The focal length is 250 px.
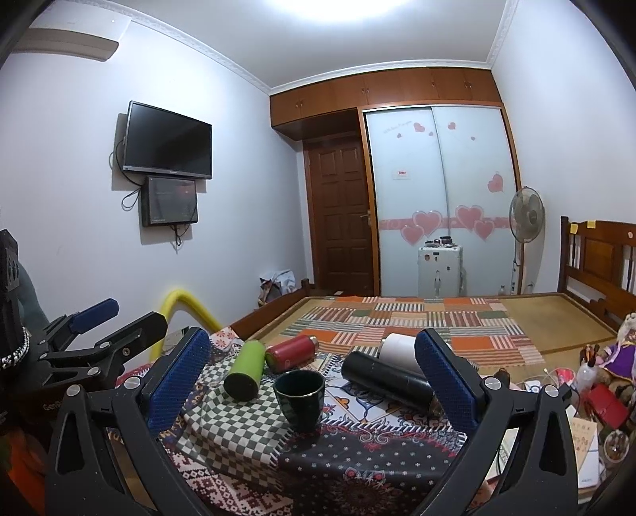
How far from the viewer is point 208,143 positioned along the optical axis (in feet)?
4.981

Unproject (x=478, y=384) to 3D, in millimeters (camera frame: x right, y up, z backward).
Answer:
(63, -45, -68)

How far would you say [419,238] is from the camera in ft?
7.058

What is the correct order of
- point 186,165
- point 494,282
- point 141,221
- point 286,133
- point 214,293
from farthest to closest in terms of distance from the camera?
point 286,133 → point 494,282 → point 214,293 → point 186,165 → point 141,221

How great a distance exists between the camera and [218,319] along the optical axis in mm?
1739

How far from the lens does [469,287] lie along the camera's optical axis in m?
2.004

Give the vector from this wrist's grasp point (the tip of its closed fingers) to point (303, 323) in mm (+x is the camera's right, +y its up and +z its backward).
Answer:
(-43, -280, -1140)

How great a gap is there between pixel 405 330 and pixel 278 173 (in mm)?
2232

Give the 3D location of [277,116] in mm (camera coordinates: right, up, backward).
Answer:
(-381, 1680, -2426)

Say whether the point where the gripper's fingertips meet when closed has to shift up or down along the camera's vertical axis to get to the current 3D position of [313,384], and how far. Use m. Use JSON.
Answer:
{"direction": "down", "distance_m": 0.147}

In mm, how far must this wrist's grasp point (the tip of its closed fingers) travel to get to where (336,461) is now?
256

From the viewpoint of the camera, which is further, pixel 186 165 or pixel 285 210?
pixel 285 210

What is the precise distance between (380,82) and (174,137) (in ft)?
6.599

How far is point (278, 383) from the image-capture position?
33.2 cm

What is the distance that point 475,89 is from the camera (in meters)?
1.557

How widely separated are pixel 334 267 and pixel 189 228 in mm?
2039

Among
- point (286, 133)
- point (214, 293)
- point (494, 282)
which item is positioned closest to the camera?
point (214, 293)

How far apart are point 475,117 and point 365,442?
2.642m

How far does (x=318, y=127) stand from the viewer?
2612 mm

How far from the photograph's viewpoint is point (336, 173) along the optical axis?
295.8 centimetres

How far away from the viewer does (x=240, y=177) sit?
2.024 m

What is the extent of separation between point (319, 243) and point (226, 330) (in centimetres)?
236.7

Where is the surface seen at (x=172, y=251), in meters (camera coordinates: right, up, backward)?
(-0.872, 0.078, -1.373)

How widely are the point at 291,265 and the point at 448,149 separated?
7.059ft

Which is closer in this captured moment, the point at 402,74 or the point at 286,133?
the point at 402,74

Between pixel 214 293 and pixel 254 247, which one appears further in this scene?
pixel 254 247

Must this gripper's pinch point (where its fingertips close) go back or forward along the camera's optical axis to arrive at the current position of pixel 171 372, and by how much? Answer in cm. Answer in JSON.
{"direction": "back", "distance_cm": 5.0}
